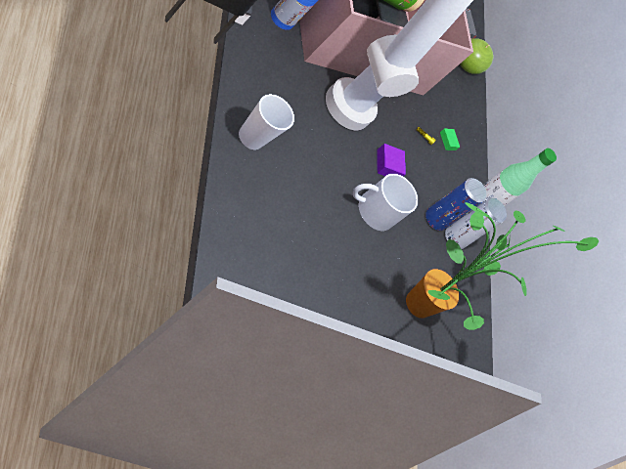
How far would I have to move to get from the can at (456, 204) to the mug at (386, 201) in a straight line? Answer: 0.16 metres
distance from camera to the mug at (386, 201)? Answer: 2.25 metres
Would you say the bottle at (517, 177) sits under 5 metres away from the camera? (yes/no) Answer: yes
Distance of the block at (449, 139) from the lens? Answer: 2.52 metres
